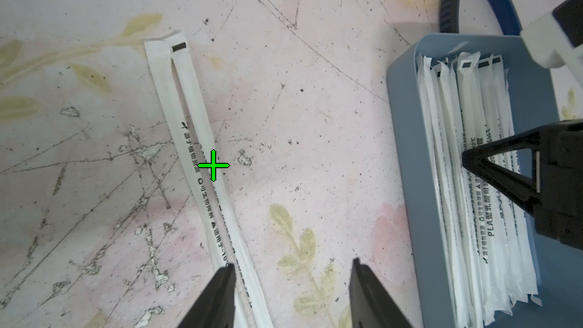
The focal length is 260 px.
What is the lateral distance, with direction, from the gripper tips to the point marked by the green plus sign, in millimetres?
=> Left 55 mm
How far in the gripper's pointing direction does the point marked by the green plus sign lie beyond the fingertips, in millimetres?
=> 91 mm
